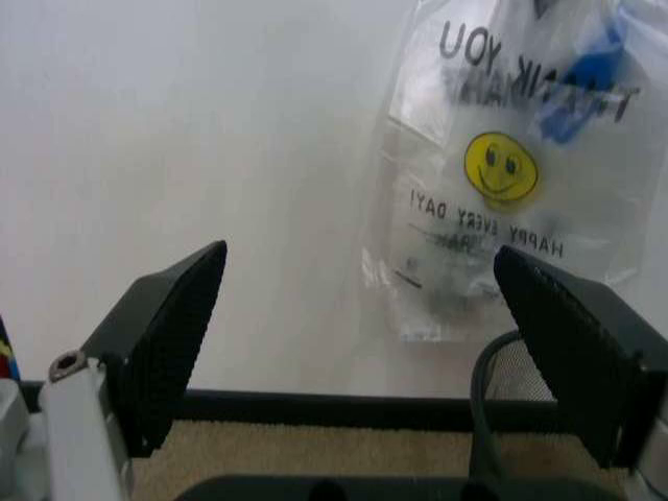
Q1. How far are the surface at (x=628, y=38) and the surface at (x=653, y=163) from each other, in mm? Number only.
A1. 138

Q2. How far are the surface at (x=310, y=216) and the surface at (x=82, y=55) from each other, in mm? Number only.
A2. 330

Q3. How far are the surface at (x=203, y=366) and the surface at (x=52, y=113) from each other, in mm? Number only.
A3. 353

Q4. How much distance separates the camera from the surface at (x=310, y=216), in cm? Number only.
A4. 49

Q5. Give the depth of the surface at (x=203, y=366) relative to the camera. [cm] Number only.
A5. 58

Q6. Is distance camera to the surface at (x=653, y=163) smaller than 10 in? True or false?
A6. false

